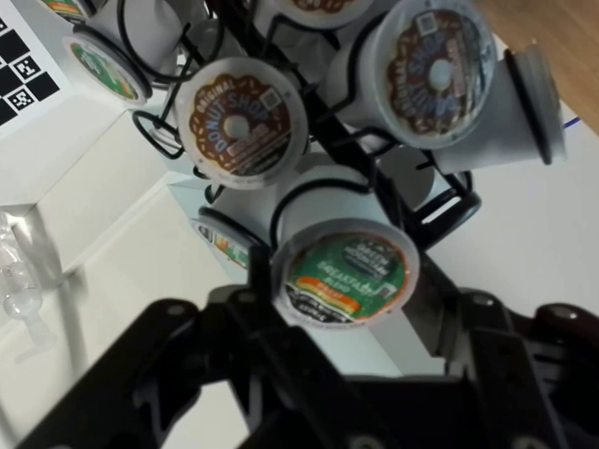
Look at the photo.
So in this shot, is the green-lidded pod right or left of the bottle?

right

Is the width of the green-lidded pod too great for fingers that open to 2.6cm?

yes

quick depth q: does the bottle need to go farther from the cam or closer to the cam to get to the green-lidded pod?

closer

